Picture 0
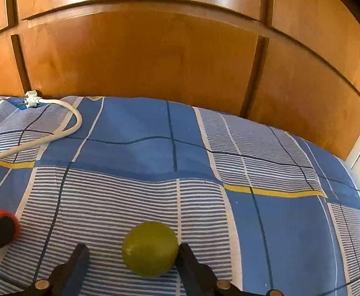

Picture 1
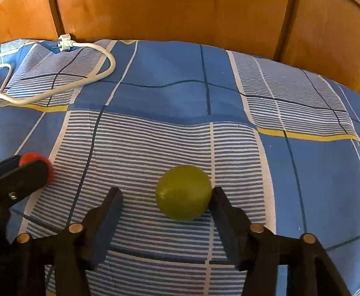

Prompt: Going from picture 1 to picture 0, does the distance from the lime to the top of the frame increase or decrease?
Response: increase

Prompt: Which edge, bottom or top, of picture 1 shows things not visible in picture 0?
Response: bottom

